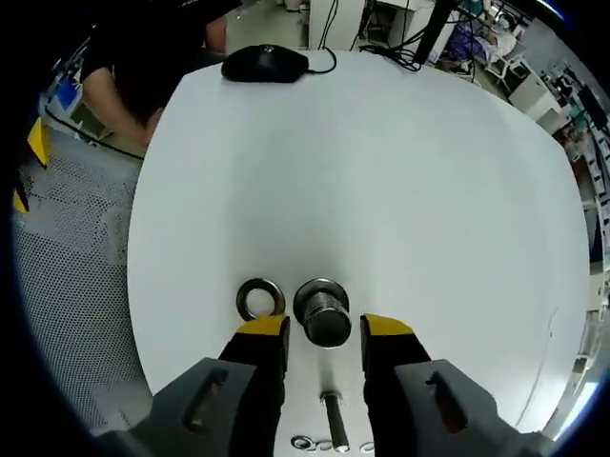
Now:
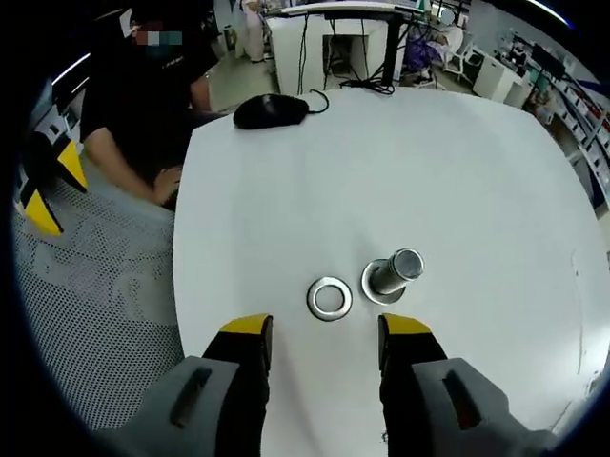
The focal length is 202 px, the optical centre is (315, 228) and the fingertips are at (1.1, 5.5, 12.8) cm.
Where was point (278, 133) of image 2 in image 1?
[268, 90]
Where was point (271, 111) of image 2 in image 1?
[265, 64]
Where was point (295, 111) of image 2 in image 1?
[294, 68]
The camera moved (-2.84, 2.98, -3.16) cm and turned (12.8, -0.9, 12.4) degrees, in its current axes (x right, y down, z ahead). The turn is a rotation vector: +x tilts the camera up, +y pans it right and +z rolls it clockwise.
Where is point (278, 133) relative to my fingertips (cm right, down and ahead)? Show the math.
Same point in image 1: (268, 90)
Lens distortion: too large to triangulate
Depth by eye ≈ 24.6 cm
Right of the camera ≈ -4.9 cm
Down from the camera ≈ -12.8 cm
Offset = (right, down, depth) − fingertips = (-4.9, -12.8, 24.6) − (1.1, 5.5, 12.8) = (-6.0, -18.3, 11.8) cm
Between the fingers? no
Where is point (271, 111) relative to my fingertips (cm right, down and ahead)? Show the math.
Same point in image 1: (265, 64)
Lens distortion: too large to triangulate
Depth by eye ≈ 23.9 cm
Right of the camera ≈ -6.1 cm
Down from the camera ≈ -16.1 cm
Offset = (right, down, depth) − fingertips = (-6.1, -16.1, 23.9) − (1.1, 5.5, 12.8) = (-7.2, -21.6, 11.1) cm
Between the fingers? no
